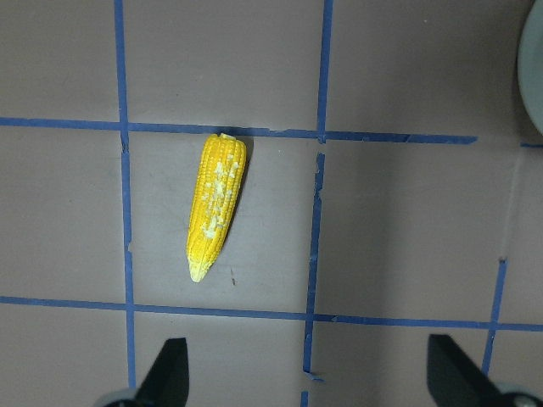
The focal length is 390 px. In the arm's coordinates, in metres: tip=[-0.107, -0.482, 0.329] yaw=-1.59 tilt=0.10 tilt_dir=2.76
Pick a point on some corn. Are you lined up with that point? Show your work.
Corn: at (223, 154)
Going straight down, the gripper lands at: (293, 196)
Offset right in the picture ≈ -0.079 m
Offset up in the picture ≈ 0.056 m
Picture right, in the arm's axes = (cos(yaw), sin(yaw)) = (cos(-1.59), sin(-1.59)) = (-0.019, -1.000)
Picture up, in the arm's axes = (-sin(yaw), cos(yaw)) = (1.000, -0.019)
Move = offset right × picture right + offset up × picture up = -0.079 × (-0.019, -1.000) + 0.056 × (1.000, -0.019) = (0.058, 0.078) m
Target = tip + move = (-0.107, -0.482) + (0.058, 0.078) = (-0.049, -0.404) m
Distance to move = √(0.058² + 0.078²) = 0.097 m
Lined up (within 0.02 m)? 0.097 ≥ 0.02, so no
